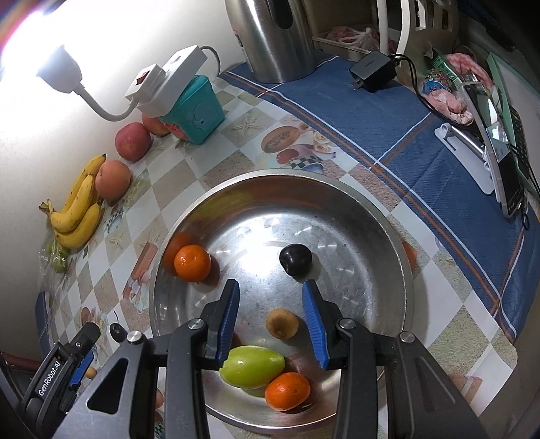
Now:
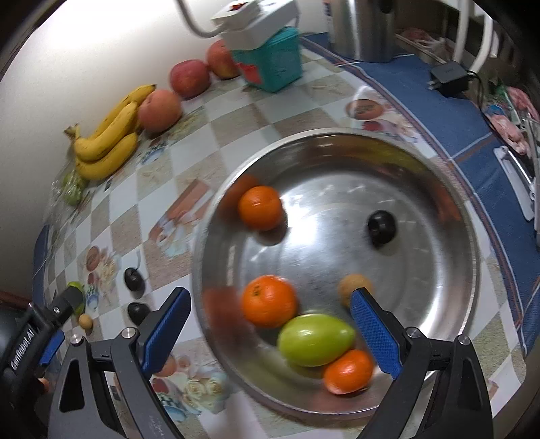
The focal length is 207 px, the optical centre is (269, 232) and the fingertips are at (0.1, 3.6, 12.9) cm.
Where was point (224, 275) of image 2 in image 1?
[176, 322]
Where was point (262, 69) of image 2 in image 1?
[183, 126]
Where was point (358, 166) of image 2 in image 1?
[272, 203]
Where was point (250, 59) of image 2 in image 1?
[171, 119]
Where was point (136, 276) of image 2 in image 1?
[119, 329]
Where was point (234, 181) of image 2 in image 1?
[167, 245]
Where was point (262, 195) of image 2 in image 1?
[186, 255]
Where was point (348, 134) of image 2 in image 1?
[254, 178]
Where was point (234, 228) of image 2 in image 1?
[176, 283]
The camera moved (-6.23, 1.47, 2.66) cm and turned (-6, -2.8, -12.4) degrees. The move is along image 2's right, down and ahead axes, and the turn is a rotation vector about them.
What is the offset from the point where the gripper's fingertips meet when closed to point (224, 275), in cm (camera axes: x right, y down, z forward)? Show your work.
Match in image 1: (176, 322)
Lens distortion: too large to triangulate
Estimated depth: about 16.7 cm
Right of the camera = (x - centre x) * depth / focal length = (224 - 269) * 16.7 / 207 = -3.6 cm
Down from the camera = (y - centre y) * depth / focal length = (275 - 232) * 16.7 / 207 = 3.5 cm
Offset = (right, down, depth) - fingertips = (-3.6, 3.5, 16.7) - (0.1, 3.6, 12.9) = (-3.7, -0.1, 3.8) cm
Is that point where the fingertips would close? no
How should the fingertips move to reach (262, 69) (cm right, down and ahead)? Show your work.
Match in image 1: (183, 126)
Lens distortion: too large to triangulate
Estimated depth: about 20.0 cm
Right of the camera: about -0.8 cm
Down from the camera: about -20.4 cm
Offset = (right, down, depth) - fingertips = (-0.8, -20.4, 20.0) - (0.1, 3.6, 12.9) = (-0.9, -24.0, 7.1) cm
Is that point where the fingertips would close? no
